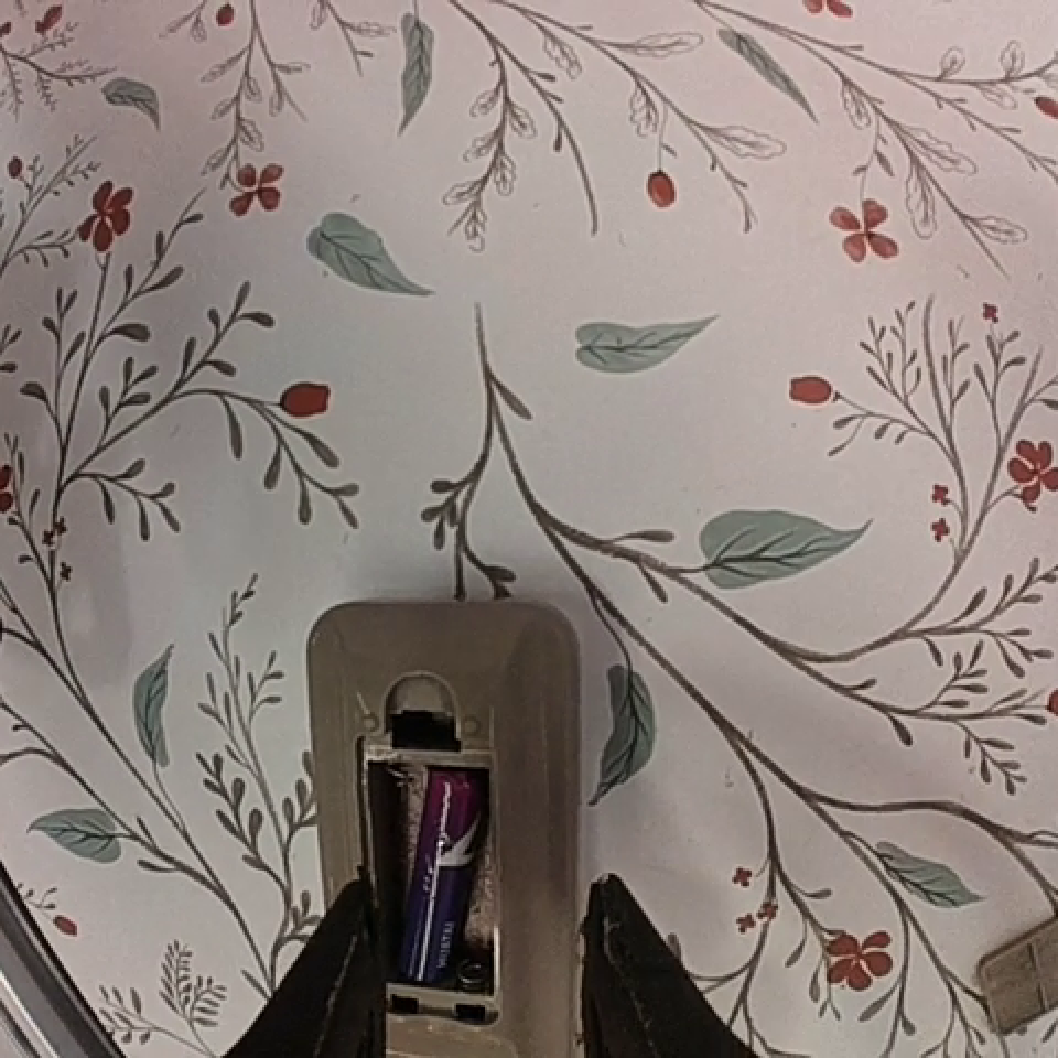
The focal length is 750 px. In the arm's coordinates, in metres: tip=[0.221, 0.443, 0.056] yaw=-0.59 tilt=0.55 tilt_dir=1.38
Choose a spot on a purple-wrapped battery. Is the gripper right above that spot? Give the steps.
Purple-wrapped battery: at (455, 799)
Where the gripper would land: (514, 846)
Error right in the image ≈ -0.010 m
Error up in the image ≈ 0.008 m
Image right, in the arm's axes = (cos(yaw), sin(yaw)) = (cos(-0.59), sin(-0.59)) = (0.831, -0.556)
Image up, in the arm's axes = (-sin(yaw), cos(yaw)) = (0.556, 0.831)
Move = error right × image right + error up × image up = -0.010 × (0.831, -0.556) + 0.008 × (0.556, 0.831) = (-0.004, 0.012) m
Target = tip + move = (0.221, 0.443) + (-0.004, 0.012) = (0.217, 0.455) m
Length of the move = √((-0.004)² + 0.012²) = 0.013 m
Lined up (within 0.02 m)? 0.013 < 0.02, so yes
